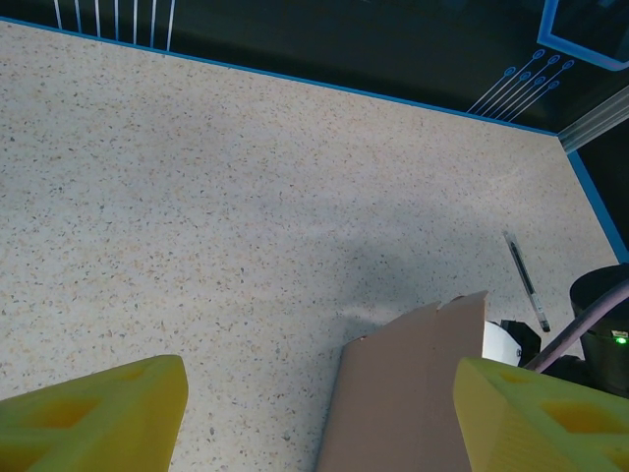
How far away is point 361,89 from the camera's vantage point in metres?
0.590

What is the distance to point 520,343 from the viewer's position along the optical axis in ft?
1.009

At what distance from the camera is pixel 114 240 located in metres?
0.336

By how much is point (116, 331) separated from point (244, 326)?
0.347 ft

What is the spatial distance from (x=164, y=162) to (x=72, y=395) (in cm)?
35.0

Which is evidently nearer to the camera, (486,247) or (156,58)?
(156,58)

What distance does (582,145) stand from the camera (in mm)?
771

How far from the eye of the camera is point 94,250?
326mm

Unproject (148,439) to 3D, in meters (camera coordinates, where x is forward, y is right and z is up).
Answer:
(0.075, -0.033, -0.040)

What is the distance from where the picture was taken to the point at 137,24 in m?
0.428

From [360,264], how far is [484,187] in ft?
0.933

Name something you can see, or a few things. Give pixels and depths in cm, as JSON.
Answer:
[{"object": "thin dark stick", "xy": [526, 280], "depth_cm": 53.9}]

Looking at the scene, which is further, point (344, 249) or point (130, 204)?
point (344, 249)

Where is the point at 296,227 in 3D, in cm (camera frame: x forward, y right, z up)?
(42.0, -2.0, 0.9)

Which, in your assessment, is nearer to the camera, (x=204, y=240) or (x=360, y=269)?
(x=204, y=240)

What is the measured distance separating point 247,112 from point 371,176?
0.577ft

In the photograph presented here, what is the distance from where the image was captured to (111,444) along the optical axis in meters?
0.063

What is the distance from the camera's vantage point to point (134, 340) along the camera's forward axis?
1.019 feet
